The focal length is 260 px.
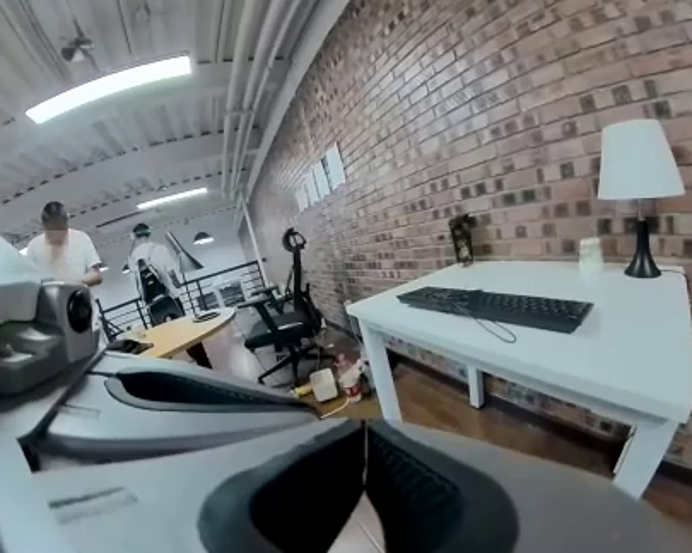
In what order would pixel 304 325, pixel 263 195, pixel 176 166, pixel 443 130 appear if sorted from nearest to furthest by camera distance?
pixel 443 130 < pixel 304 325 < pixel 176 166 < pixel 263 195

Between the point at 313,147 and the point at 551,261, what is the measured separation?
200.4 centimetres

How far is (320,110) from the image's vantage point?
182.7cm

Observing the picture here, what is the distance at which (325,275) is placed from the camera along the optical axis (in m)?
2.681

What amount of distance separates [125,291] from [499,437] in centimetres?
596.7

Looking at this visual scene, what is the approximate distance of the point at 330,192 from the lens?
204.4cm

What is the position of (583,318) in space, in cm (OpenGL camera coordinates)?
(37.8, -6.3, -31.4)

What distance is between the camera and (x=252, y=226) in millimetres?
4962

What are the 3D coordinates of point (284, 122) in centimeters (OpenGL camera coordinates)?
(-67.6, 166.7, -256.0)

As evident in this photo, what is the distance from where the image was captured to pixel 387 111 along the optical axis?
1.229m

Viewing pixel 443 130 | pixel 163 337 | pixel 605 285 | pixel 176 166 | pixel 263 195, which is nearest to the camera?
pixel 605 285

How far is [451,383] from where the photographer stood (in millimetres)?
1345

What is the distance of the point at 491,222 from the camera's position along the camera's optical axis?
0.904 meters

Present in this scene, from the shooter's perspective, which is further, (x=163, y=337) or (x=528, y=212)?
(x=163, y=337)

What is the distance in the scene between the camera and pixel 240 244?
16.286 ft

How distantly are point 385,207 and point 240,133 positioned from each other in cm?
265.5

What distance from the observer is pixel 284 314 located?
2018 millimetres

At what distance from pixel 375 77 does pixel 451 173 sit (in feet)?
2.415

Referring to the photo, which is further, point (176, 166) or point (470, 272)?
point (176, 166)

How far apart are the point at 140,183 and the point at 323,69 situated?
170.47 inches

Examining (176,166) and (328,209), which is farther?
(176,166)

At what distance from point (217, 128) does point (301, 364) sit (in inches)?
141.50

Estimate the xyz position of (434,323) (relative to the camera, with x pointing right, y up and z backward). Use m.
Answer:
(0.189, -0.100, -0.524)
